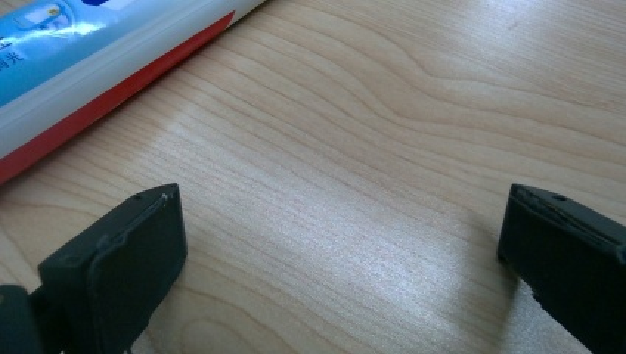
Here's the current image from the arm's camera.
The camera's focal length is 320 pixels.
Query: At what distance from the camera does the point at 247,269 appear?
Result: 9.6 centimeters, roughly.
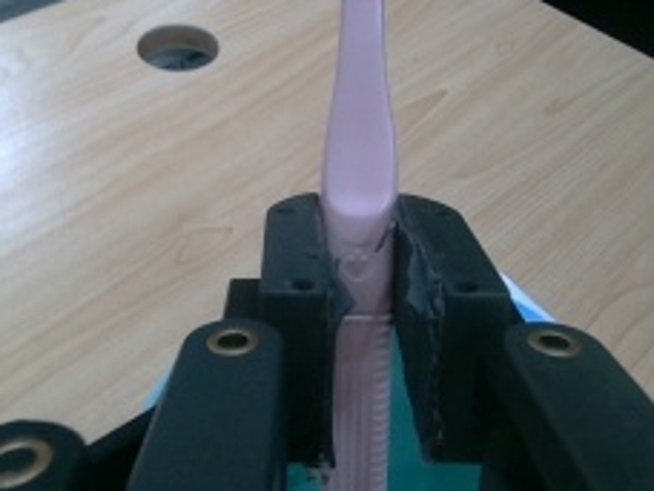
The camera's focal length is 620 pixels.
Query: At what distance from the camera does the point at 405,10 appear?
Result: 43.7 centimeters, roughly.
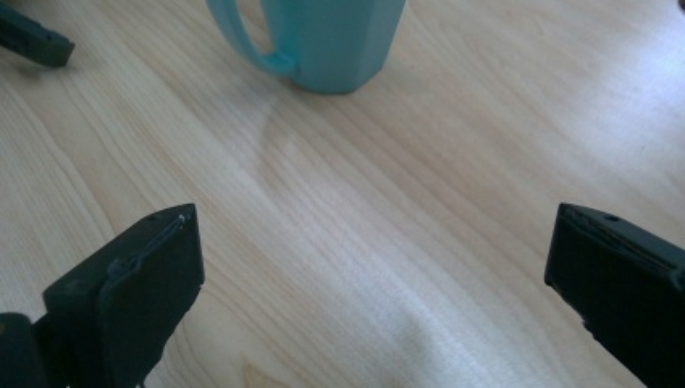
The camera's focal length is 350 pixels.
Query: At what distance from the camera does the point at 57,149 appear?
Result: 18.9 centimeters, roughly.
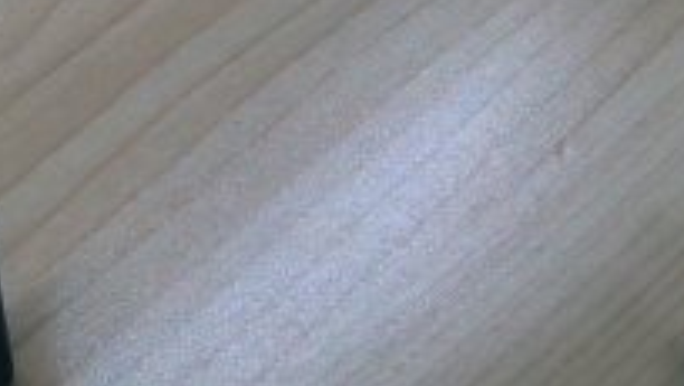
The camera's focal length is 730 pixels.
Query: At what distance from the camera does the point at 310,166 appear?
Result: 11.1 centimeters, roughly.
